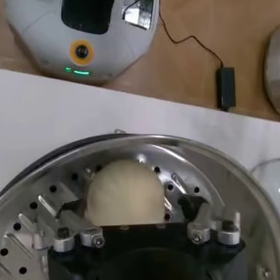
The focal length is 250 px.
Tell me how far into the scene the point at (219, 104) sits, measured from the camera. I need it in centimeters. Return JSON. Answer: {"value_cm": 130}
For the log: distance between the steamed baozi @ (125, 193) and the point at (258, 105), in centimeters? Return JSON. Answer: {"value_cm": 141}
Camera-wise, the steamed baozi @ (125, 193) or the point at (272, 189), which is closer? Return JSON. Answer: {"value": "steamed baozi @ (125, 193)"}
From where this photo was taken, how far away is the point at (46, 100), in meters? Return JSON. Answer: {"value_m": 0.36}
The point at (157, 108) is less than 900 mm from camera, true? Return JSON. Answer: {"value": true}
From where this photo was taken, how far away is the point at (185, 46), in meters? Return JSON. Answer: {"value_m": 1.25}
